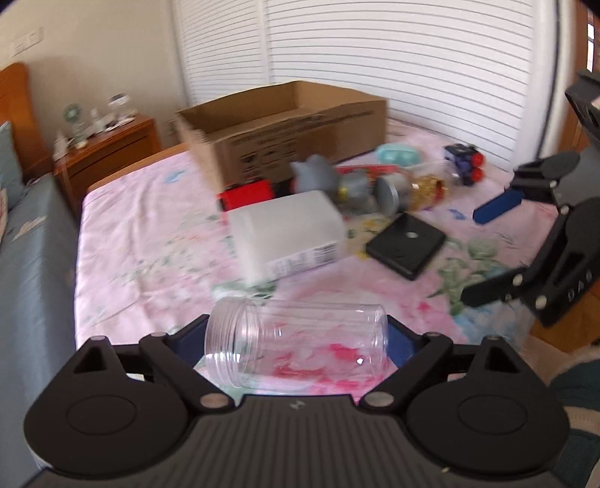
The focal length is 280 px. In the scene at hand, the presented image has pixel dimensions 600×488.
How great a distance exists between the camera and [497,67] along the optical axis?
0.337 metres

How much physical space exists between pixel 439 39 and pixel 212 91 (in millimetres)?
1090

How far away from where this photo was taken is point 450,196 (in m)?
0.282

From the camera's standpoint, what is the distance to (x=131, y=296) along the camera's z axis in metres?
0.214

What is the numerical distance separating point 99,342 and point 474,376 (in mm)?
121

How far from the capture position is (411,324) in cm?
17.8

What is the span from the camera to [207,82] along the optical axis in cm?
113.6

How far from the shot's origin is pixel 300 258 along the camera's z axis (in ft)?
0.666

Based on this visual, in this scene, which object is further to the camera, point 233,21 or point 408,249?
point 233,21

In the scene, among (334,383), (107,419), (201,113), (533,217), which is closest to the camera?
(107,419)

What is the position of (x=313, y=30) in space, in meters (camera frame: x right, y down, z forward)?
(0.046, -0.598, 0.581)

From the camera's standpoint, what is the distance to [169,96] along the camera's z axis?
50.42 inches

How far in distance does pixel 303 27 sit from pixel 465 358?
32.96 inches

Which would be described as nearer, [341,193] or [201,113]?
[341,193]

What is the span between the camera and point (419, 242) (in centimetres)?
22.3

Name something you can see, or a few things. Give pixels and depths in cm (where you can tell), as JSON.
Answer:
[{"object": "red toy", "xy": [246, 195], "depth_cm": 23.7}, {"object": "flat black case", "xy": [407, 244], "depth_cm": 22.2}, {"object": "white rectangular container", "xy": [289, 233], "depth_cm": 19.7}, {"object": "open cardboard box", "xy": [300, 128], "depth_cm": 28.5}, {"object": "wooden nightstand", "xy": [109, 154], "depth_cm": 88.6}, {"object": "clear plastic jar", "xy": [300, 347]}]

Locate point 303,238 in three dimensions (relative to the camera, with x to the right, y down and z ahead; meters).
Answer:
(0.005, -0.009, 0.198)

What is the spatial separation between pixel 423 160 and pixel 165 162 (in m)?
0.399
